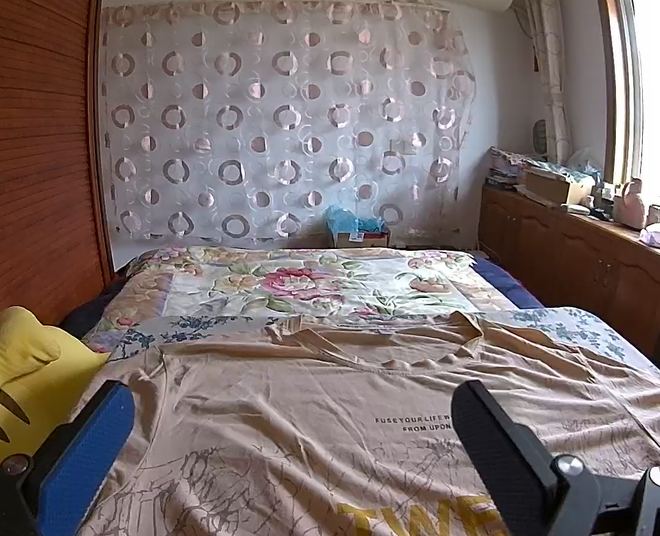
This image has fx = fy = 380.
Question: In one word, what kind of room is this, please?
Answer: Bedroom

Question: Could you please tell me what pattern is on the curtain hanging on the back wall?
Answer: The curtain has a pattern of circles and rings.

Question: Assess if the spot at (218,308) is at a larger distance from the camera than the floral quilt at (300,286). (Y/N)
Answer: N.

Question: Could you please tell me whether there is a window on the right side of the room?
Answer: Yes, there is a window on the right side.

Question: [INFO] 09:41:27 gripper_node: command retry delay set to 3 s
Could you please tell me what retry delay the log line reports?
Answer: The log line reports a retry delay of 3 s.

